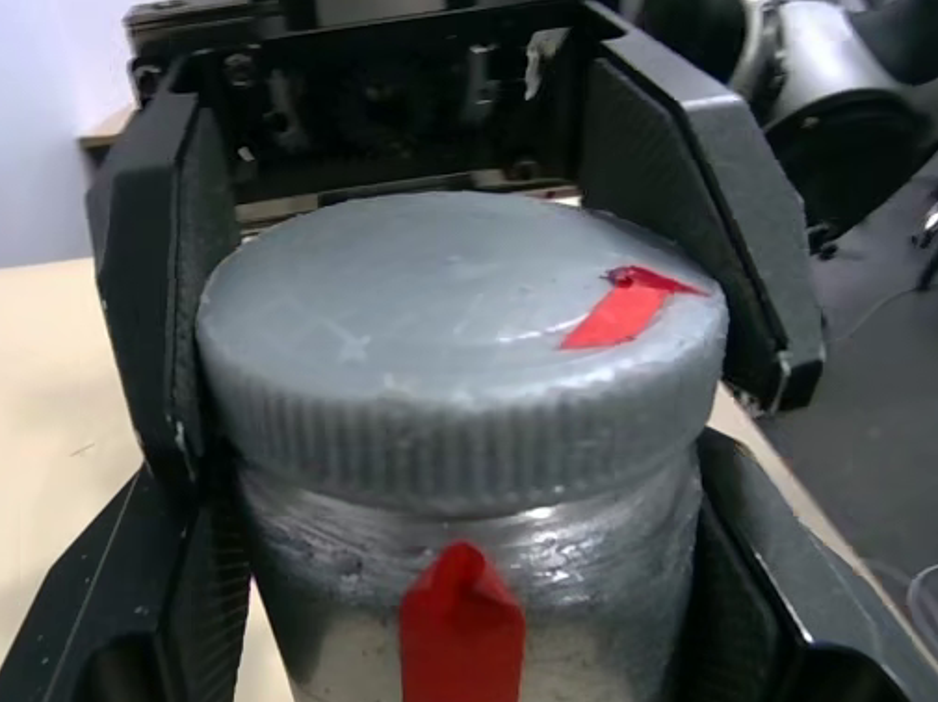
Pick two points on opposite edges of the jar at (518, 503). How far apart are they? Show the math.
Physical size: about 4.1 cm
Edges: (244, 503), (699, 503)
Apparent size = 699 - 244 = 455 px
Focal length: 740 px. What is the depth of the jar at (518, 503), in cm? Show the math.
Distance from the camera = focal length * physical size / apparent size = 740 * 4.1 / 455 = 6.7 cm
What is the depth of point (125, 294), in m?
0.068
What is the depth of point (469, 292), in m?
0.066
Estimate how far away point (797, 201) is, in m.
0.070
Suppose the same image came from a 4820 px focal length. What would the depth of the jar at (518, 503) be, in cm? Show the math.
Distance from the camera = focal length * physical size / apparent size = 4820 * 4.1 / 455 = 43.4 cm
